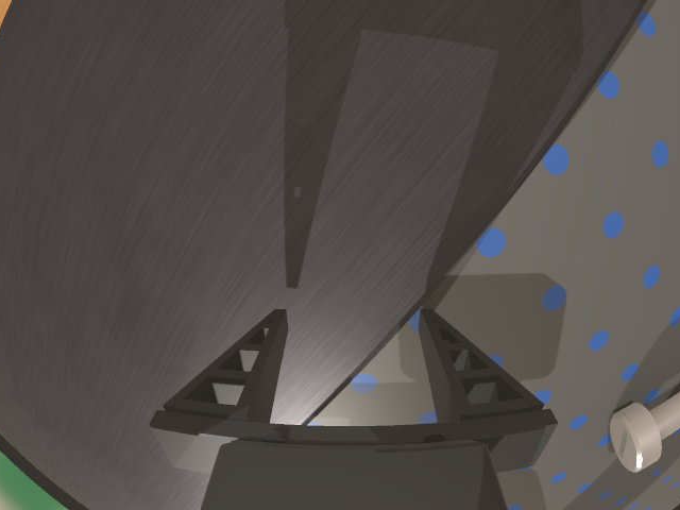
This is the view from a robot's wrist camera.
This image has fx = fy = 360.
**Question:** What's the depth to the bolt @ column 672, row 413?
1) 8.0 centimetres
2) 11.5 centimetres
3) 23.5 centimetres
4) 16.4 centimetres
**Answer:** 2)

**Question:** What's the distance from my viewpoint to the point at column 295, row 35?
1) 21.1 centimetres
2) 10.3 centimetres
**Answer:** 2)

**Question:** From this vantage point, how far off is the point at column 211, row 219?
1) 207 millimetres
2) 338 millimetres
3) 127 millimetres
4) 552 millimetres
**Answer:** 3)

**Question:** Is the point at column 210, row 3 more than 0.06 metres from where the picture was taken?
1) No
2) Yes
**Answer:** 2)

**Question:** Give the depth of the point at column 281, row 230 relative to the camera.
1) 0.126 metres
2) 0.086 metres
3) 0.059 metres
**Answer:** 1)

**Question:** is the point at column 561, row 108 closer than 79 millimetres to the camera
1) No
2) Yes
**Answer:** 1)

